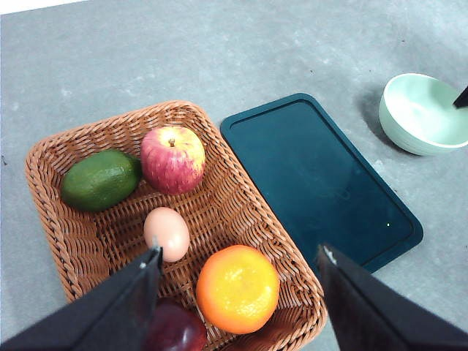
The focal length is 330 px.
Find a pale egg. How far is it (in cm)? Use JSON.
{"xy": [166, 229], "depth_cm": 33.0}
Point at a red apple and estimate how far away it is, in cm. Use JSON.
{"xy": [172, 151], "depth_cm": 34.3}
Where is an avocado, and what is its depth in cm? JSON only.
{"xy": [98, 182], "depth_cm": 33.7}
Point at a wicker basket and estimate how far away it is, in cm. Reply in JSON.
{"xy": [224, 212], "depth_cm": 38.5}
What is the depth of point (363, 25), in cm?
66.1
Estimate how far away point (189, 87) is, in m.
0.509
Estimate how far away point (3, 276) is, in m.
0.336
